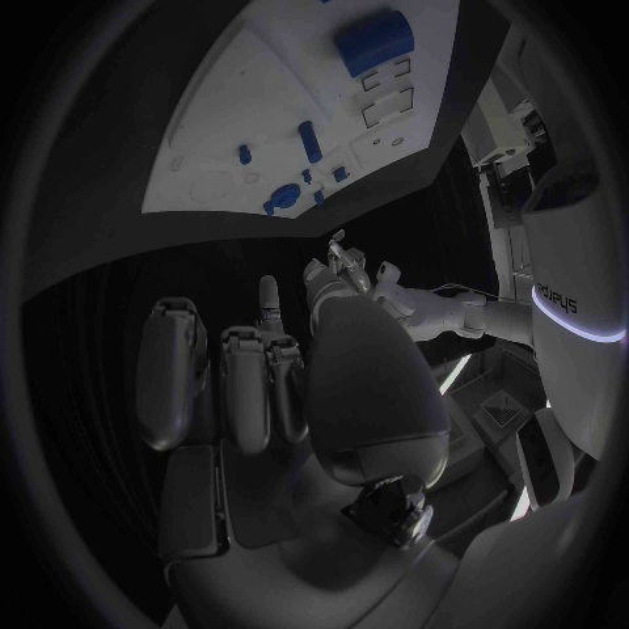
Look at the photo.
How far is the point at (456,364) from me, looking through this camera in centimeters? A rough figure will do. around 164 cm
Does the point at (329,226) sit beyond the 110 cm mark from the camera? no
Guess how far the point at (406,161) is from the lens. I need it in centimeters. A rough figure will do. around 34 cm
I want the one farther from the camera, the point at (231,198) or the point at (285,210). the point at (285,210)
I'd like the distance from the camera to the point at (440,212). I need it in centimeters. A rough figure will do. around 102 cm
